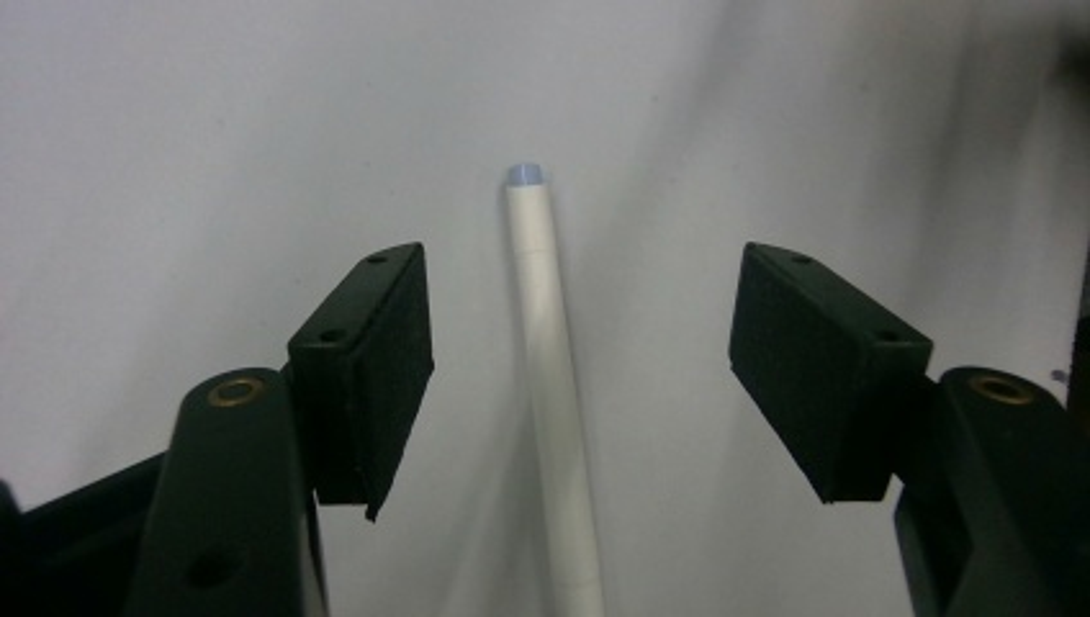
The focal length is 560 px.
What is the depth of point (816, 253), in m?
0.184
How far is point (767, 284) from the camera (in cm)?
9.8
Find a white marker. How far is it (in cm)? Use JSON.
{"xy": [553, 402], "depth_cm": 15.9}
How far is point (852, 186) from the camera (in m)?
0.190
